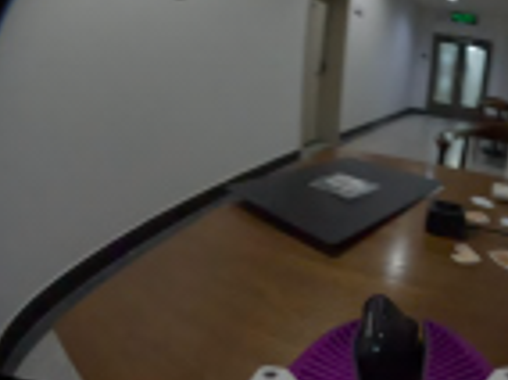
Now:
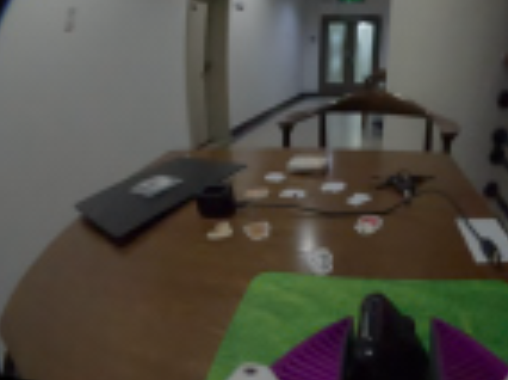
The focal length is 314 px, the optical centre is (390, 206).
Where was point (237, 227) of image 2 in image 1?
[482, 253]
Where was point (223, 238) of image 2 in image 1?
[473, 263]
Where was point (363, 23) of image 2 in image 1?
[473, 46]
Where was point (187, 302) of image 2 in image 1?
[476, 335]
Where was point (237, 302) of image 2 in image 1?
out of view
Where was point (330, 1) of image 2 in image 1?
[443, 20]
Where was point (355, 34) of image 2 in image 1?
[466, 56]
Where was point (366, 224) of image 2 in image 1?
out of view
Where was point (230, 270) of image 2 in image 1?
[504, 300]
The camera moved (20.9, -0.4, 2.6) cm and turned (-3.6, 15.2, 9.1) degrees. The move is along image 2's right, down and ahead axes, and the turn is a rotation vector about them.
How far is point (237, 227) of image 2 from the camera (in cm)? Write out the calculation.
Same point in image 1: (482, 253)
Lens distortion: too large to triangulate
Estimated depth ~ 36.5 cm
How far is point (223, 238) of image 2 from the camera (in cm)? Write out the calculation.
Same point in image 1: (473, 263)
Lens distortion: too large to triangulate
Estimated depth ~ 33.8 cm
